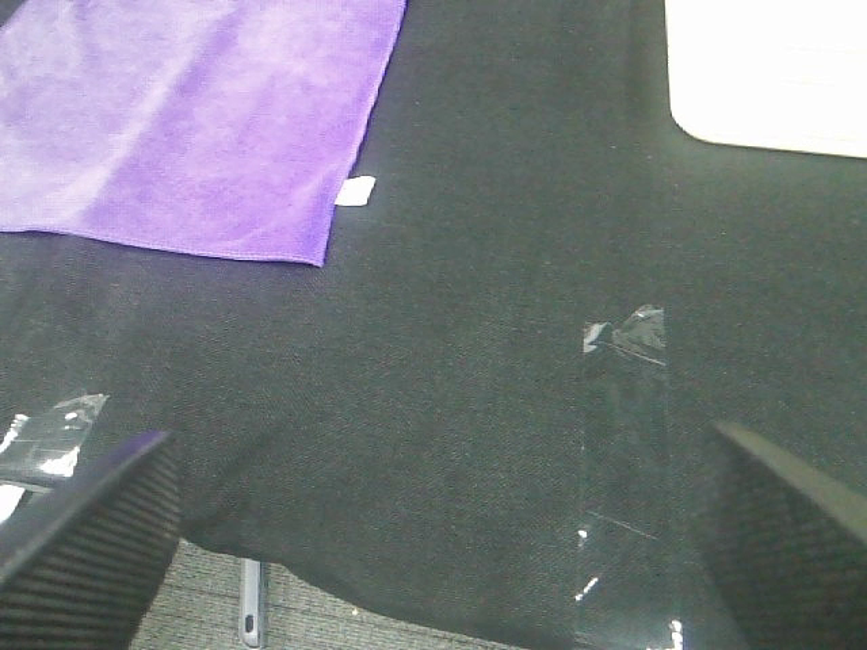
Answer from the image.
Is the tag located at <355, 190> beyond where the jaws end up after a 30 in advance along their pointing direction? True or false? false
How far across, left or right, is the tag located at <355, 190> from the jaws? The arm's lateral step to align the jaws with the tag located at <355, 190> is 4.4 cm to the left.
